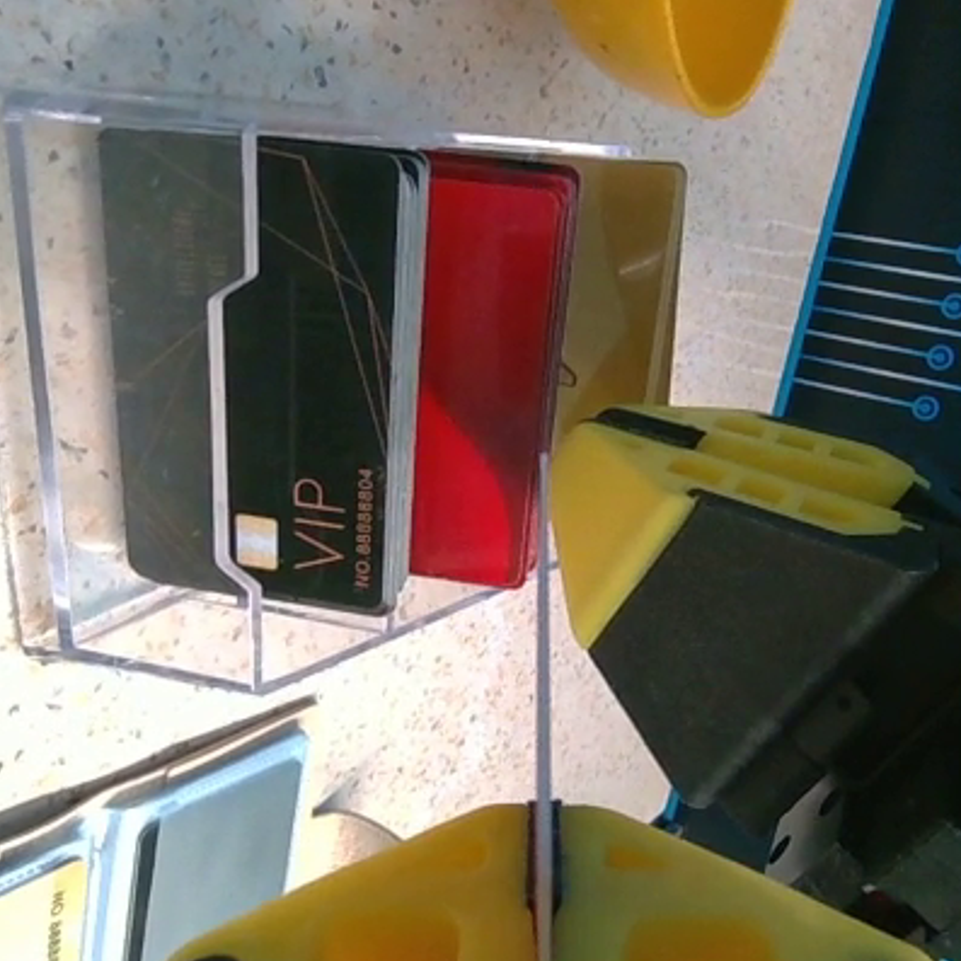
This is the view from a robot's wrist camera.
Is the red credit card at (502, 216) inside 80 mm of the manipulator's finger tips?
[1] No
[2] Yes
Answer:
1
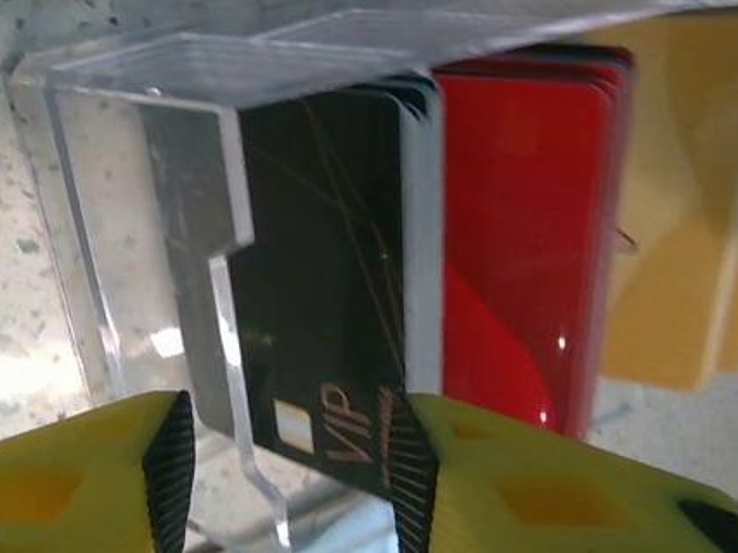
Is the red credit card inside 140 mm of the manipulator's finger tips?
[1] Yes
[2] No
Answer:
1
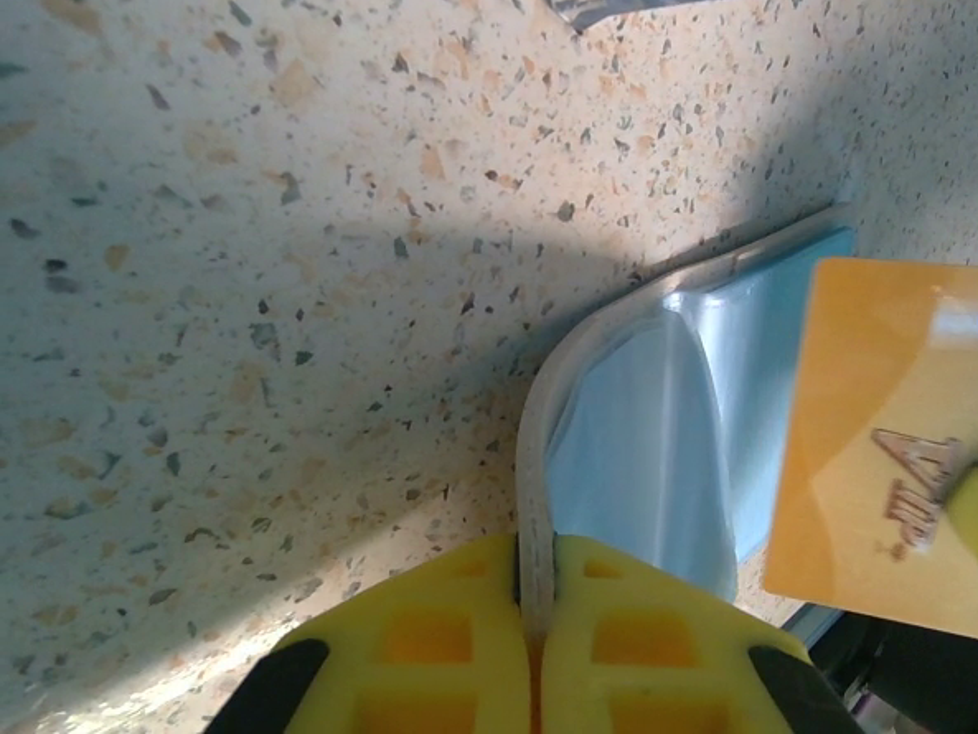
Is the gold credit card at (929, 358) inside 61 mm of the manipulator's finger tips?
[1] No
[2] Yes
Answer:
1
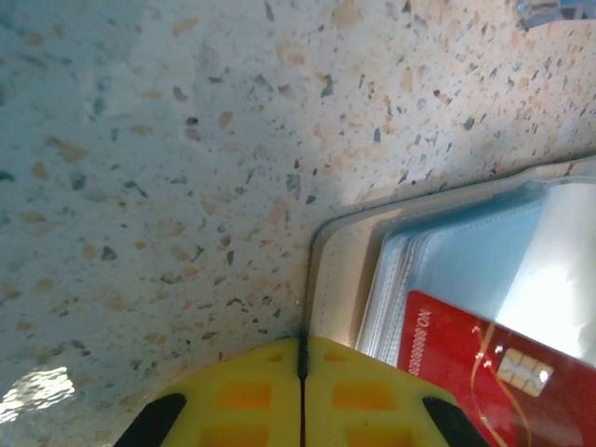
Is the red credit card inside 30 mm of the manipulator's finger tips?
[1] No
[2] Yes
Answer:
1
